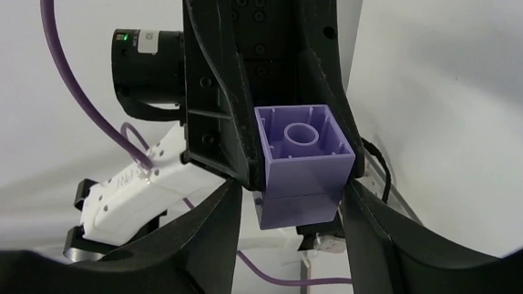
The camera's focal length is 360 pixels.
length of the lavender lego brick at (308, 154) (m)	0.048
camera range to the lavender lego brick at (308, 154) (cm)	13.1
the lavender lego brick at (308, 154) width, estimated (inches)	1.2
